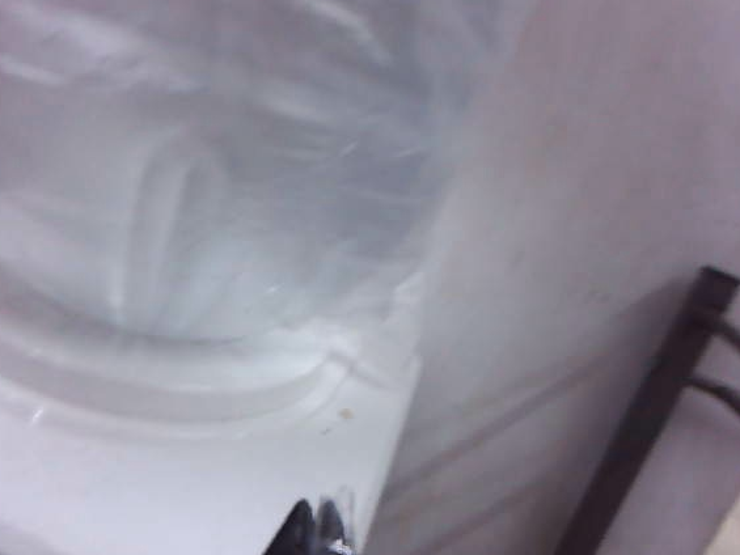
I'd like the distance from the camera to the surface at (290, 346). Answer in a sentence. It's 30.0 cm away.
Depth to the surface at (587, 53), please. Answer in a sentence. It's roughly 38.1 cm from the lens.
Given 100 cm, is the surface at (609, 395) nearer the camera than that? Yes
Is it the surface at (64, 182) or the surface at (684, 26) that's closer to the camera? Answer in a sentence. That's the surface at (64, 182).
How far from the surface at (587, 53) is the surface at (684, 26)? Tell me briefly. 5.7 cm
